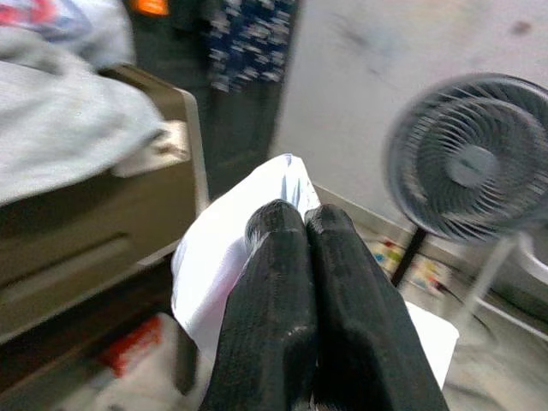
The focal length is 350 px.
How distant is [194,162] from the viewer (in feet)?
1.519

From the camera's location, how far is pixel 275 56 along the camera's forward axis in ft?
3.994

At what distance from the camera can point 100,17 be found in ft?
1.425

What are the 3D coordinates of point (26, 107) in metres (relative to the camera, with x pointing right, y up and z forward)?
(-0.192, 0.075, 0.272)

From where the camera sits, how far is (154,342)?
2.964 feet

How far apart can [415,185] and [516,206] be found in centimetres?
14.3

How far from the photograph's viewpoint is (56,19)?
38.1 centimetres

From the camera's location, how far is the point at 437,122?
1.761 feet

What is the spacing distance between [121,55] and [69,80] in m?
0.208

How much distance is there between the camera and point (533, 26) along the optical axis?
3.296 feet

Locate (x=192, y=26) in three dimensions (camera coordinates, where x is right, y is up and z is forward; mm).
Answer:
(-219, 482, 953)

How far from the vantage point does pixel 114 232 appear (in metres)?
0.385

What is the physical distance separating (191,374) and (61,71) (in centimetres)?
71.5

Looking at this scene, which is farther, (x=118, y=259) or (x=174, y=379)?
(x=174, y=379)

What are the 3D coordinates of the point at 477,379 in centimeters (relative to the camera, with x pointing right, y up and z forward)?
(57.4, -49.3, 97.7)

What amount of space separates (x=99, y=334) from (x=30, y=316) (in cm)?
11.4

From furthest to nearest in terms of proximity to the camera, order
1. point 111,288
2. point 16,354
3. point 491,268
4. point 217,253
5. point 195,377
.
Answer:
point 491,268
point 195,377
point 111,288
point 16,354
point 217,253

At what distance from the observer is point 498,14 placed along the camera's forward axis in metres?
1.042

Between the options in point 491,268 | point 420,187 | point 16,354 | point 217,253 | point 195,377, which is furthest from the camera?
point 491,268

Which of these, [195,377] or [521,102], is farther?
[195,377]

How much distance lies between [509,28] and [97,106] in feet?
3.960

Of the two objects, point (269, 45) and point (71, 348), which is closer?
point (71, 348)

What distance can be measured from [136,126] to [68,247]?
137mm
